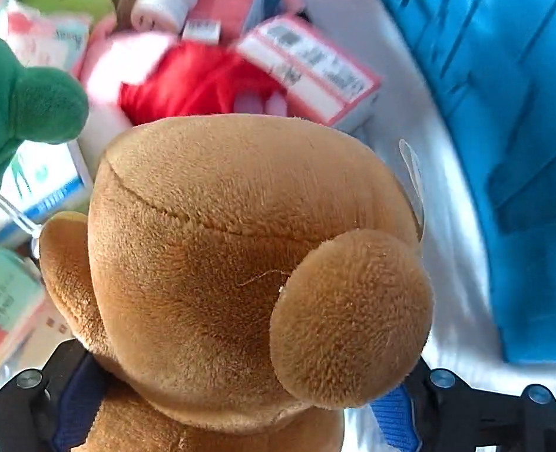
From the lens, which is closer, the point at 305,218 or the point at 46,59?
the point at 305,218

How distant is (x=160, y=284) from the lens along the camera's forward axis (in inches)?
2.68

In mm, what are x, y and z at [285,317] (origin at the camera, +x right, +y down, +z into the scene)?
(2, 16, 62)

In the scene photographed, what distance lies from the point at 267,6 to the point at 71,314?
0.342 meters

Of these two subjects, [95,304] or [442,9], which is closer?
[95,304]

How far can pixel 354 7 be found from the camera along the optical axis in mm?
401

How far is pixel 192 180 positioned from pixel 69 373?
5.8cm

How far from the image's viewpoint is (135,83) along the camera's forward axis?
0.702 ft

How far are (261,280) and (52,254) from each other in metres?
0.056

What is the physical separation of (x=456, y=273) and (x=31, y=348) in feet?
1.003

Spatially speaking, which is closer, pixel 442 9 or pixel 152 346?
pixel 152 346

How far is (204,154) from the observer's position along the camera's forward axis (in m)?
0.069

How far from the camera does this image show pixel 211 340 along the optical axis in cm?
7.0

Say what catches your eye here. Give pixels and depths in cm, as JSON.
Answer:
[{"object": "brown teddy bear", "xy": [232, 254], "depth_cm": 6.6}]

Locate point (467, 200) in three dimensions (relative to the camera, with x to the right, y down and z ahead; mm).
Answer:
(164, -20, 279)

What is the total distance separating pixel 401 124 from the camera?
0.313 m

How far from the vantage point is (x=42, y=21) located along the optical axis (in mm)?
180

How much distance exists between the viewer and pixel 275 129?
76mm
